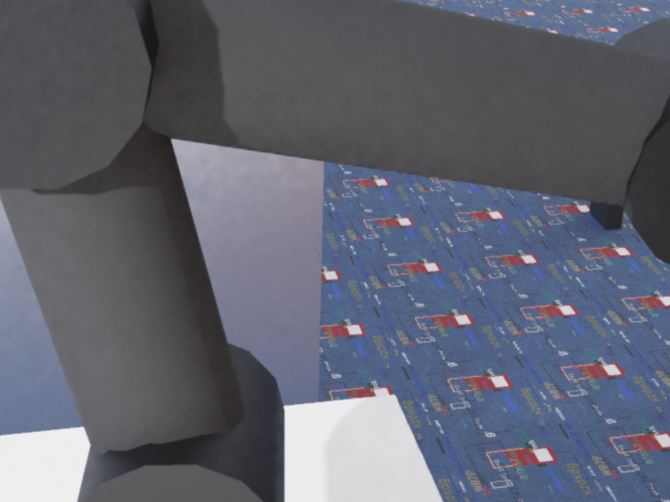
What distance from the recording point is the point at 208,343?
512 millimetres

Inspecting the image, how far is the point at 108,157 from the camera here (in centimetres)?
43.2

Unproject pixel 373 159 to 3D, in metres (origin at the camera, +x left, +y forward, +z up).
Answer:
(-0.016, 0.501, 0.039)

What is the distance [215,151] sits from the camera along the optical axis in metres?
1.179

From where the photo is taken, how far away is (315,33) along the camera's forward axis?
467 millimetres

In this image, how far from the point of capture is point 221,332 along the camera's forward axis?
523 mm

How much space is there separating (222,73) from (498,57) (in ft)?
0.399

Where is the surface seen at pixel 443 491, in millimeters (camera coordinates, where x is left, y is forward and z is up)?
(-210, 2276, -464)

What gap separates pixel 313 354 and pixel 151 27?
2.971 feet

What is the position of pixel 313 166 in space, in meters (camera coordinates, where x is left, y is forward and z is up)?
(0.022, 1.209, 0.087)

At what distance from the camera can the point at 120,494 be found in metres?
0.505

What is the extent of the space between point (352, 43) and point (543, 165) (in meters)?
0.106

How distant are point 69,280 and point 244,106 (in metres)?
0.099

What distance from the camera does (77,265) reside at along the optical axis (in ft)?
1.544

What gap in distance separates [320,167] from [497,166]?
704mm

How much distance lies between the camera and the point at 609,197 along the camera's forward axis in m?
0.549

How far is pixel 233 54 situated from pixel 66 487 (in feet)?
1.555

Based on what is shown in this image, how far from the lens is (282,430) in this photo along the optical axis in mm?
588
